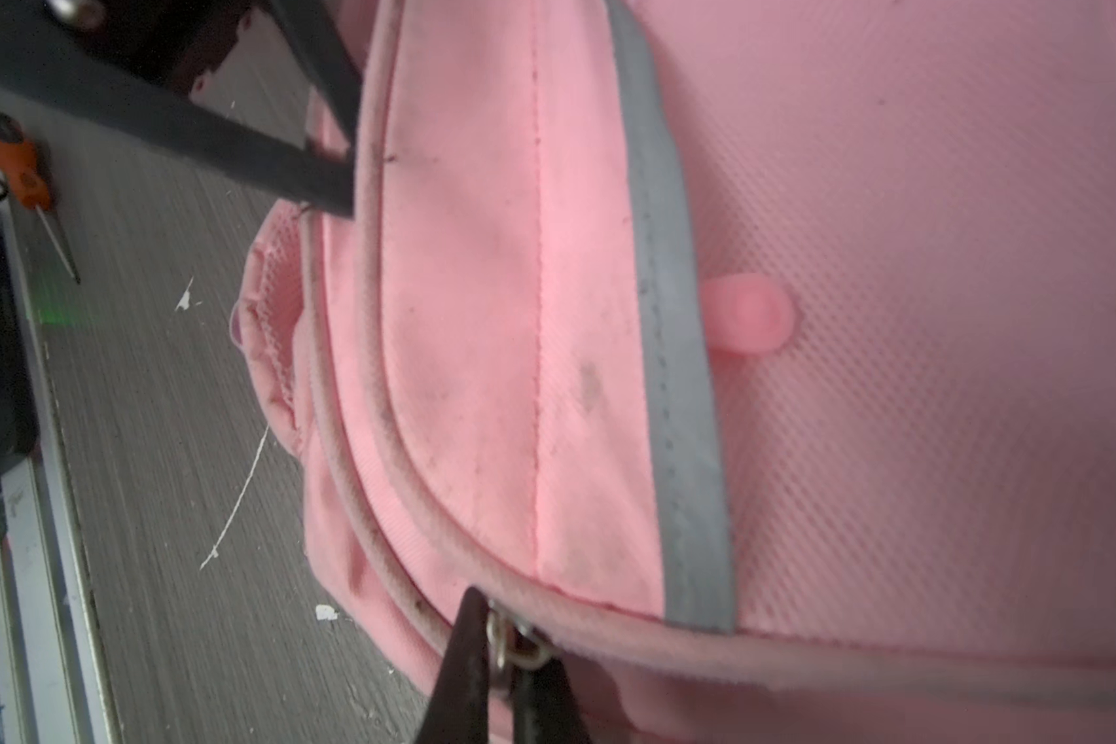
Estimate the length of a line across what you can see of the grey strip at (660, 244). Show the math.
Real span ≈ 10.3 cm
Edge pixels: (636, 20), (703, 629)
Span in the image = √((703 - 636)² + (629 - 20)²) = 613 px
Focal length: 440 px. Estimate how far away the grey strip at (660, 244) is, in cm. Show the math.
Depth = focal length × real span / span in the image = 440 × 10.3 / 613 = 7.4 cm
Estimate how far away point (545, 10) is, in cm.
9.8
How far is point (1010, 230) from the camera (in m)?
0.067
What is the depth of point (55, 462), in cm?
25.3
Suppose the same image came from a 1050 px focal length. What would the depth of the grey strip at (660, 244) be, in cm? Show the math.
Depth = focal length × real span / span in the image = 1050 × 10.3 / 613 = 17.6 cm
